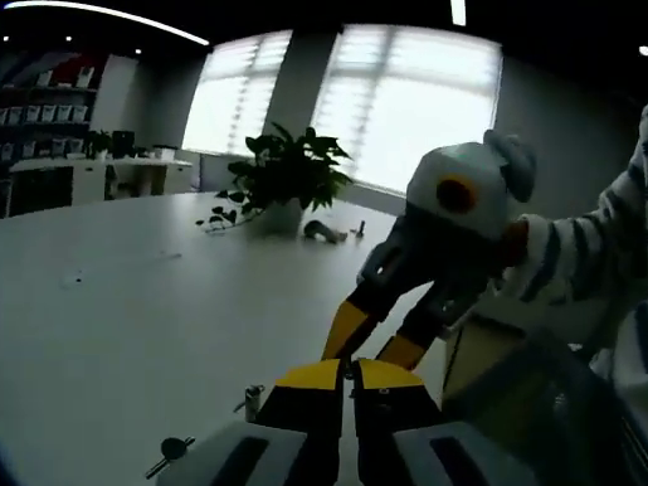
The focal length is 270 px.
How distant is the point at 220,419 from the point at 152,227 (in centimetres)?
62.8

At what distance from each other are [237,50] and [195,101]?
1.057 metres

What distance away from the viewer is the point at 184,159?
3685mm

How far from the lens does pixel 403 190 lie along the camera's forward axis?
2.368 meters

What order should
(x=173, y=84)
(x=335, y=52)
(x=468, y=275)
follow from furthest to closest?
1. (x=173, y=84)
2. (x=335, y=52)
3. (x=468, y=275)

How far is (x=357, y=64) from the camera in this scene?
232.9cm

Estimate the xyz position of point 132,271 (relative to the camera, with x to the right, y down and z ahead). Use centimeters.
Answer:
(-36.9, 5.3, 41.4)

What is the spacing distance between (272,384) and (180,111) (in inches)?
190.13

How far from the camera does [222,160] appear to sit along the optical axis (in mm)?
1604

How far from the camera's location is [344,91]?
2.440 m

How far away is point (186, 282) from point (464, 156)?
0.469m

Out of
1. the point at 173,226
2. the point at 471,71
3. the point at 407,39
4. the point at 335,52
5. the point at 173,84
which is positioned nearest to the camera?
the point at 173,226

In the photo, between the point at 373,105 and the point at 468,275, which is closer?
the point at 468,275

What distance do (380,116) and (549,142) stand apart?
5.378 feet

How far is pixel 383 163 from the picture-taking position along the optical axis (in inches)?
94.63

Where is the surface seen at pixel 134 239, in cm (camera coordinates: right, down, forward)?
(-47.2, -0.8, 53.9)

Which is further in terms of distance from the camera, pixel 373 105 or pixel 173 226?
pixel 373 105

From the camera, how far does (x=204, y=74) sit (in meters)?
3.392

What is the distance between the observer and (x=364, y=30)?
222.1cm

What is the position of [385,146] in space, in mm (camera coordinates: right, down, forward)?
(573, -914, 2365)

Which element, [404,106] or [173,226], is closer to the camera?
[173,226]

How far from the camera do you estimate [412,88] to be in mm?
2149

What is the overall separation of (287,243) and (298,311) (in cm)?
36.7
